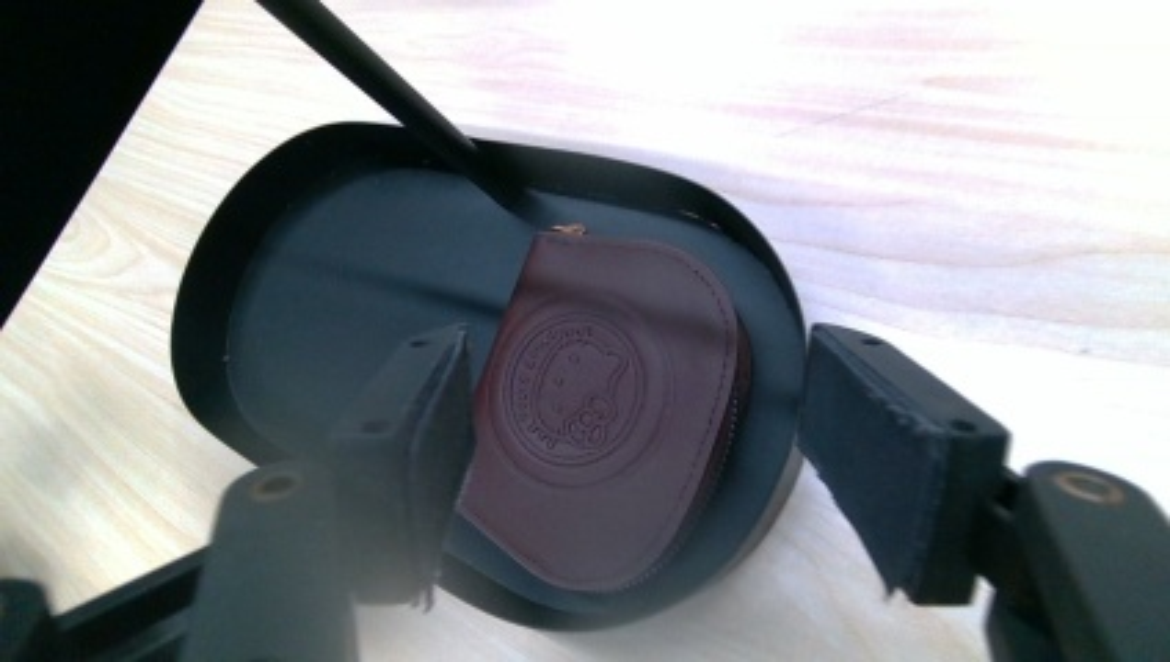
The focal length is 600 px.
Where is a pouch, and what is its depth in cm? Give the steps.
Location: (608, 415)
Endpoints: (541, 579), (666, 246)
Span in the image = sqrt((666 - 541)^2 + (579 - 246)^2) = 356 px
Physical span: about 10.7 cm
Depth = focal length * physical span / span in the image = 600 * 10.7 / 356 = 18.0 cm
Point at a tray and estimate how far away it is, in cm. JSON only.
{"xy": [260, 277], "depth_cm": 31.4}
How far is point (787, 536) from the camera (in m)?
0.178
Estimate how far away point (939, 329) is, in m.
0.180
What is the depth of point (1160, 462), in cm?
15.0
